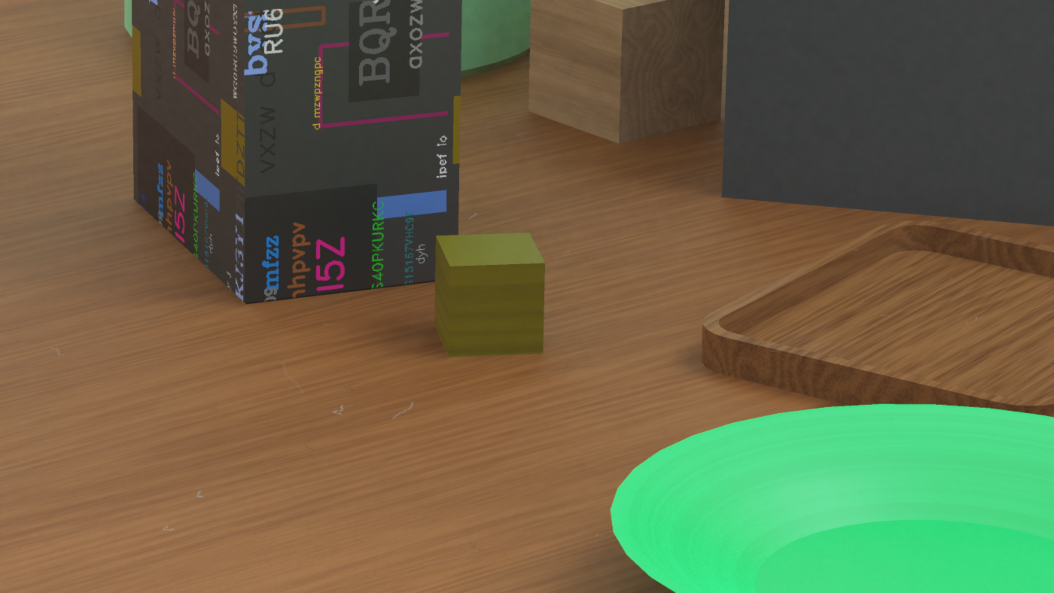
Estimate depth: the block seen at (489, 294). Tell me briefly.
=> That's 116 cm.
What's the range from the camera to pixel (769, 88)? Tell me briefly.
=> That's 129 cm.
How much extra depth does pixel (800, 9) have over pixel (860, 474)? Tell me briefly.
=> Depth difference is 22 cm.
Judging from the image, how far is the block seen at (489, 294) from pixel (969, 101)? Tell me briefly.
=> Around 19 cm, point to point.
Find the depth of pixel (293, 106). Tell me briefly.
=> About 119 cm.
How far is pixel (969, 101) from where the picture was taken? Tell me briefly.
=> I'd say 128 cm.
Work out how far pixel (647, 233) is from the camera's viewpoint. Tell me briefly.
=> Somewhere near 127 cm.
